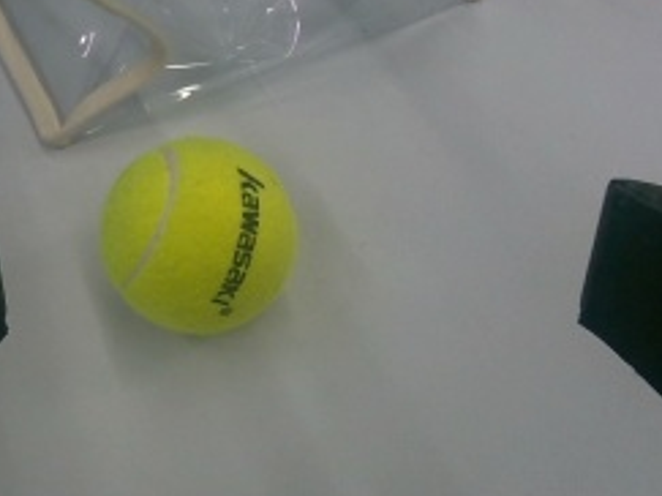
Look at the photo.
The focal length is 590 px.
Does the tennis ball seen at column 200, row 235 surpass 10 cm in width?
no
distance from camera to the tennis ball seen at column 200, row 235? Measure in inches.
6.9 in
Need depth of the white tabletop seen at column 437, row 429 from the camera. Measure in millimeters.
199 mm
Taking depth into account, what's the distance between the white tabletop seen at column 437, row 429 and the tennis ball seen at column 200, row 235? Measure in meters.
0.105 m
